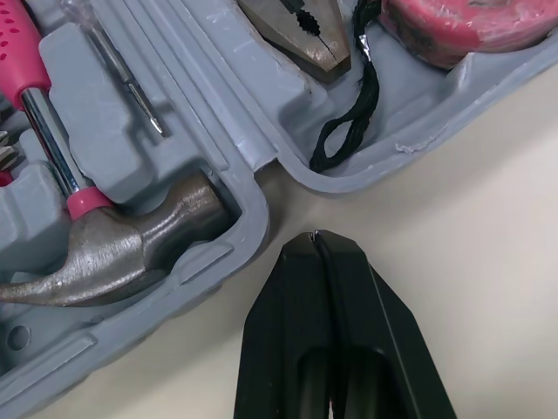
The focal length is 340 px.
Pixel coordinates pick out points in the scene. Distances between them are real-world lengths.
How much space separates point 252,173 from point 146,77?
5.0cm

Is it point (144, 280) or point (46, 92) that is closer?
point (144, 280)

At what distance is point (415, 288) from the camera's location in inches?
3.95

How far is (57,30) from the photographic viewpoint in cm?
11.5

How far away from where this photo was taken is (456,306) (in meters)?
0.098

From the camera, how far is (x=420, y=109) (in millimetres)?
99

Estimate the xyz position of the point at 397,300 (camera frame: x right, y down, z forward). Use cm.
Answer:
(2.3, 1.8, 6.9)

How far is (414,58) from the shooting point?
10.7 cm

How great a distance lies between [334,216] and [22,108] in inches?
4.35

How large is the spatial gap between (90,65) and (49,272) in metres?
0.069

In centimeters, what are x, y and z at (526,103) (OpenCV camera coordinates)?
(7.6, -3.4, 10.7)

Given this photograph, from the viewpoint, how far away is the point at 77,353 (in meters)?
0.089

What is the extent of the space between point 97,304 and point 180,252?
0.091 feet

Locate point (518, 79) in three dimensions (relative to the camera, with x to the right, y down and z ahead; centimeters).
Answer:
(6.0, -3.3, 8.7)

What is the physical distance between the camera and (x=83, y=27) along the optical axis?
0.116 metres

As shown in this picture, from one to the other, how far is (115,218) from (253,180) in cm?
4.3

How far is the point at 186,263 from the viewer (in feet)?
0.297

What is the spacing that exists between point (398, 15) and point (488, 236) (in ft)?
0.233

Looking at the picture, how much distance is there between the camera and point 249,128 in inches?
3.84
